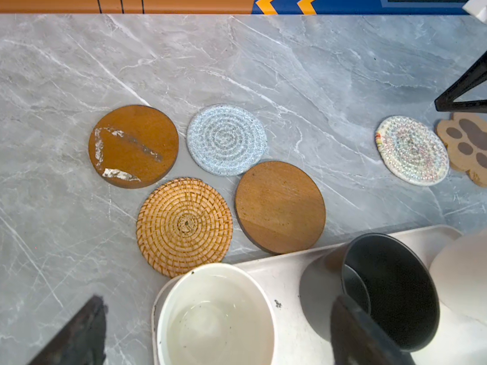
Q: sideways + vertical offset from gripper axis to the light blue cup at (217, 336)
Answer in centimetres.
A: Right by 0.1 centimetres, then down by 19.9 centimetres
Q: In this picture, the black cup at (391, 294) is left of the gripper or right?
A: Right
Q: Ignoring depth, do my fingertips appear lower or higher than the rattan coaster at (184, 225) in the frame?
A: Lower
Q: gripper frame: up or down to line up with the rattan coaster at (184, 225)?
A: Down
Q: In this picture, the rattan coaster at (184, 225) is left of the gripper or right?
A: Left
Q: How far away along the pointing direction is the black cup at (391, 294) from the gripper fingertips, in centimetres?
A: Approx. 13.3 centimetres
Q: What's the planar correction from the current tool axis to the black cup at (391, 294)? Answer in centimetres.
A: Right by 16.8 centimetres, then down by 16.3 centimetres
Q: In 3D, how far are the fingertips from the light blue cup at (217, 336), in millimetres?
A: Approx. 232 millimetres
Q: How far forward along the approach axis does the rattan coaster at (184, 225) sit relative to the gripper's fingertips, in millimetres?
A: Approx. 203 millimetres
